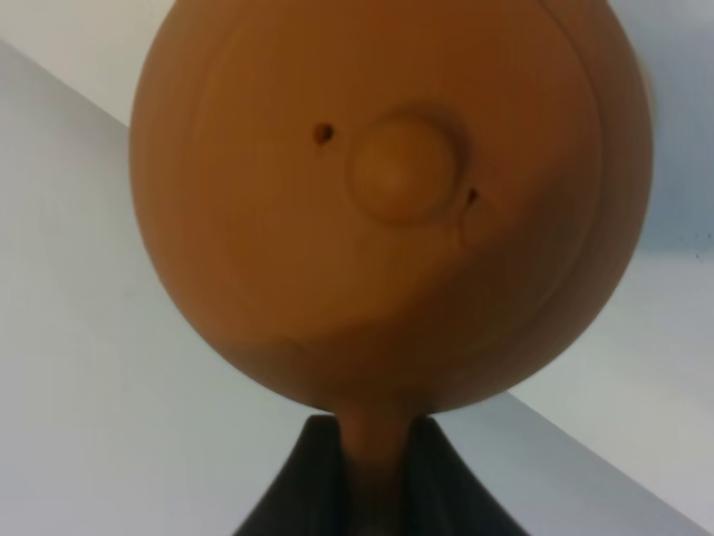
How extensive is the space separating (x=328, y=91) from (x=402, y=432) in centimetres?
5.1

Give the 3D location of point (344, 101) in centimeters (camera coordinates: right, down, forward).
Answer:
(-0.2, -2.2, 8.9)

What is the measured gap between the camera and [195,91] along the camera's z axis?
0.307ft

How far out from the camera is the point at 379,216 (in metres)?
0.090

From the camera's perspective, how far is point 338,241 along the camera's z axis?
0.092 metres

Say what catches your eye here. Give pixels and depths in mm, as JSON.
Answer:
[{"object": "tilted brown teapot", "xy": [391, 201], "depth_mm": 89}]

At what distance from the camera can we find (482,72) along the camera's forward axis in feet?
0.291

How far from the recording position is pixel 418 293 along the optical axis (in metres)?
0.094

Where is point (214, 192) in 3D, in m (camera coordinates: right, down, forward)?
(-0.021, -0.011, 0.094)

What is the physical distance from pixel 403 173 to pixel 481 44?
0.064 feet

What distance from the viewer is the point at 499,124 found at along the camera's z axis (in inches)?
3.54

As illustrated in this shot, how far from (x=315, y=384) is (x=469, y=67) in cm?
5.0

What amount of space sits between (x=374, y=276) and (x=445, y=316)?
1.2 cm

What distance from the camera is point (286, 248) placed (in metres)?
0.094

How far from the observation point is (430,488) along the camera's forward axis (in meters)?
0.093
